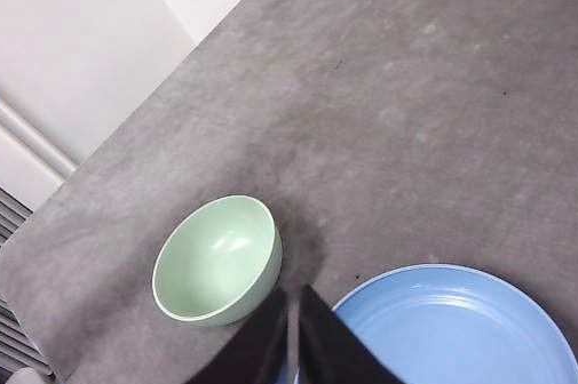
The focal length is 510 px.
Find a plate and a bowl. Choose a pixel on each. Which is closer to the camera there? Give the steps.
Plate: pixel (456, 330), depth ≈ 39.5 cm
Bowl: pixel (219, 262), depth ≈ 55.6 cm
Compare the depths: 39.5 < 55.6
Answer: plate
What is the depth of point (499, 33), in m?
0.581
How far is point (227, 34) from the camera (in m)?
0.901
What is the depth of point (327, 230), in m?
0.519
